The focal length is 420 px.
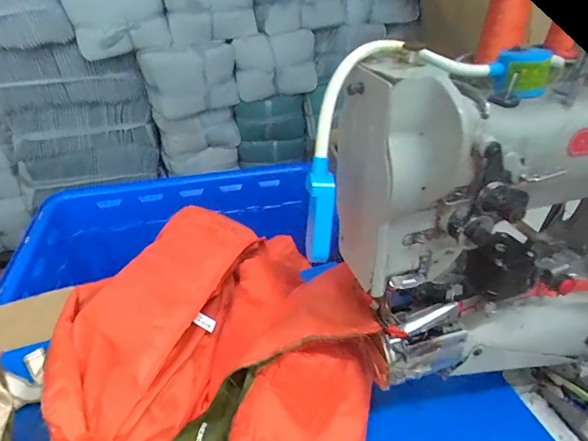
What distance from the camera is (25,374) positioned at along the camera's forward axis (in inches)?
24.04

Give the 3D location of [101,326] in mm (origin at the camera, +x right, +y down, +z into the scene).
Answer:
(-224, 123, 489)

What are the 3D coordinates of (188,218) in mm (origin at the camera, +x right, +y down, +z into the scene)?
(-152, -2, 606)

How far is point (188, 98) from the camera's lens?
1769 millimetres

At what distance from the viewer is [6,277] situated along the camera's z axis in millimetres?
1093

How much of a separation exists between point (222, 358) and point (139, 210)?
1.014 metres

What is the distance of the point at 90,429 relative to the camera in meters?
0.436

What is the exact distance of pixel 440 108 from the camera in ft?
0.838

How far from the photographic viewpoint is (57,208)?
1297 millimetres

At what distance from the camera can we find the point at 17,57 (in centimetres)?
150.6

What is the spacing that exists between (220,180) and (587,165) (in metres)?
1.246

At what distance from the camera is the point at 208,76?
1714mm

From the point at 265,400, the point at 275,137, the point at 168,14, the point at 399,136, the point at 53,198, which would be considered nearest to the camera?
the point at 399,136

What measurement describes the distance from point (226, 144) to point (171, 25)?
1.927 ft

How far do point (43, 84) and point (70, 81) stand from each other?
9.9cm

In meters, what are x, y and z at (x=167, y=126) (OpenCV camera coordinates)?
(-0.546, -0.405, 1.812)

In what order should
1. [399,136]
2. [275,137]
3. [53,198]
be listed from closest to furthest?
1. [399,136]
2. [53,198]
3. [275,137]

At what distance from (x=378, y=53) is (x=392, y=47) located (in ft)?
0.044

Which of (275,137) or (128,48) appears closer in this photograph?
(128,48)

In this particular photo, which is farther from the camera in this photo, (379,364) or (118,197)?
(118,197)

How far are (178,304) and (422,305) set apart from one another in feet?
0.878

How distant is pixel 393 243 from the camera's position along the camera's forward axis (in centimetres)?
32.3

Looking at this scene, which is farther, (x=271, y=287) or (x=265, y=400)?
(x=271, y=287)
